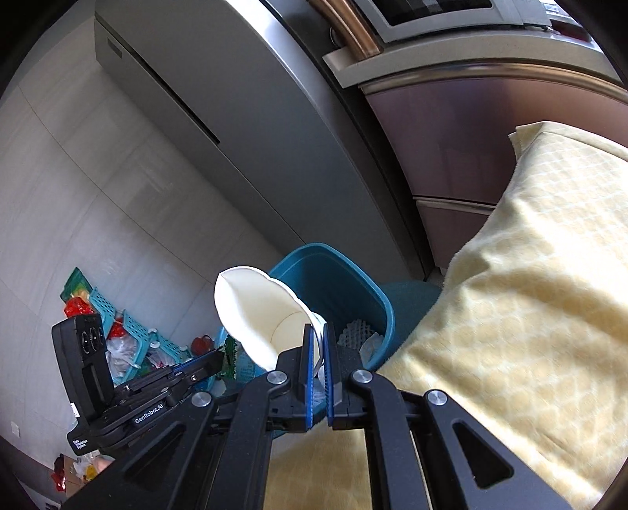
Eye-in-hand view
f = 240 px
Query: Order point (x=227, y=161) and point (x=179, y=313) by distance to the camera: which is closest? Return JSON.
Result: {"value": "point (x=227, y=161)"}
Query: Does point (x=365, y=178) sit beyond the 100 cm mark from the camera? Return JSON.
Result: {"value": false}
Query: How far are point (x=227, y=161) and point (x=154, y=389) from each other (cm)? Round it. Return JSON.
Result: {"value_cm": 87}
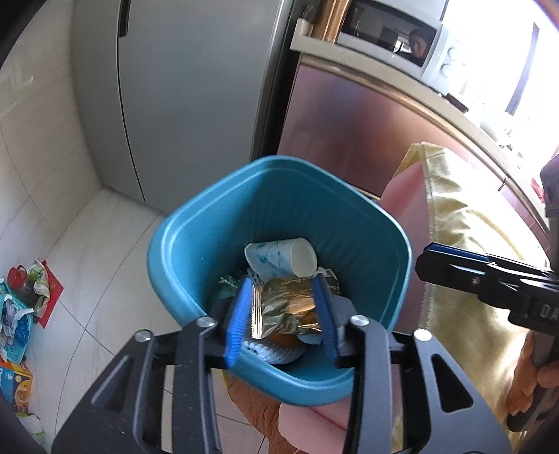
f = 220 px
Query: Order point (x=184, y=174) and point (x=272, y=188) by distance to the camera: which is closest? Return JSON.
Result: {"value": "point (x=272, y=188)"}
Query: Does point (x=209, y=146) sit beyond the 40 cm mark from the camera? Return JSON.
Result: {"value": true}
Query: How far are point (x=360, y=292) and point (x=362, y=147) from each other (cm)? Round it. Return JSON.
Result: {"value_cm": 43}
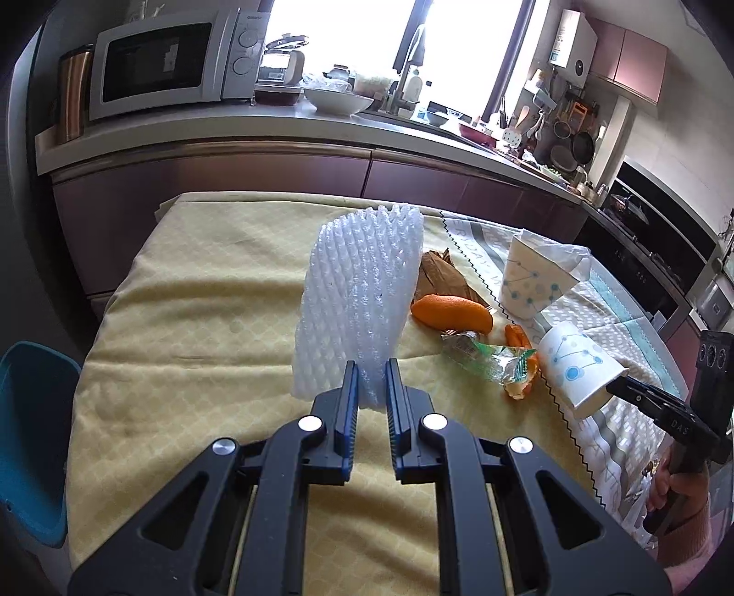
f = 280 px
Query: Order point (x=246, y=199) and point (x=475, y=240) by distance to the camera: which is closest? Return JSON.
Result: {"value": "point (x=246, y=199)"}
Query: Does point (x=572, y=195) sit beyond the 300 cm mark from the camera? Return JSON.
Result: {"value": false}
Query: How far are point (x=246, y=199) and point (x=487, y=126) from each other (cm)? Round it. Return JSON.
Result: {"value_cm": 163}
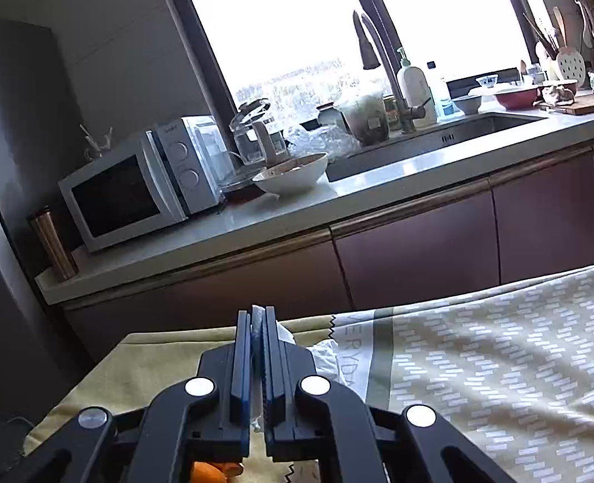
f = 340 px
Query: Order point (x=225, y=395) and point (x=94, y=192) by distance to the camera: which is closest? Return JSON.
Result: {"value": "point (x=225, y=395)"}
Query: Does point (x=388, y=45) sit beyond the 80 cm mark from the camera? Return JSON.
Result: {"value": true}
Query: How far are point (x=386, y=183) and point (x=228, y=101) from each other (cm)? Round it. Return JSON.
Result: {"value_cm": 83}
